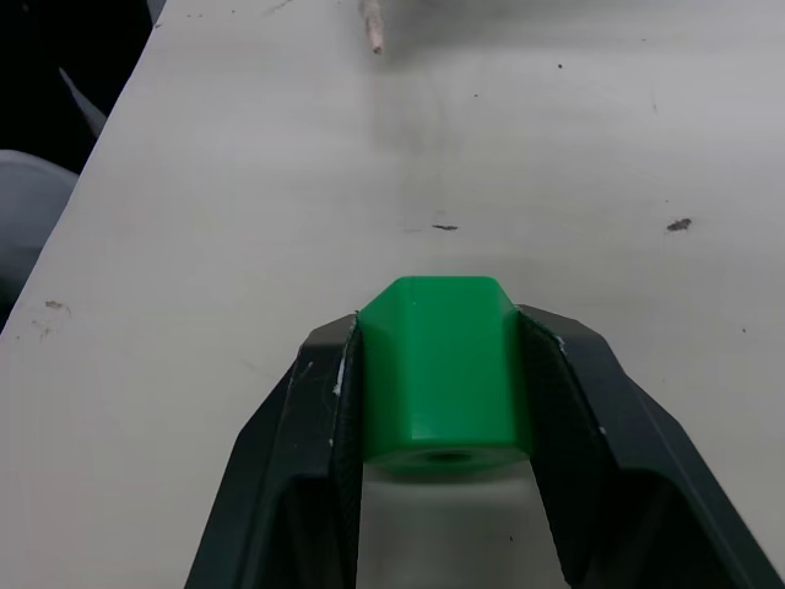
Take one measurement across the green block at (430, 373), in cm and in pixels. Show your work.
True size ≈ 2.7 cm
Opposite edges: (365, 376), (522, 371)
Size in pixels = sqrt((522 - 365)^2 + (376 - 371)^2) = 157 px
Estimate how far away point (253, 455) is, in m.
0.062
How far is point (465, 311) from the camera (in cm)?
8.1
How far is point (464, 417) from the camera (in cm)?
7.2
